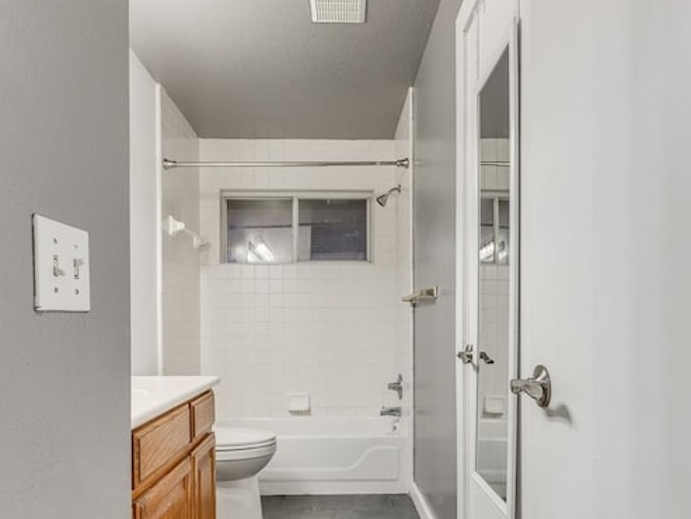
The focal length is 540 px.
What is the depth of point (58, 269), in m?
0.679
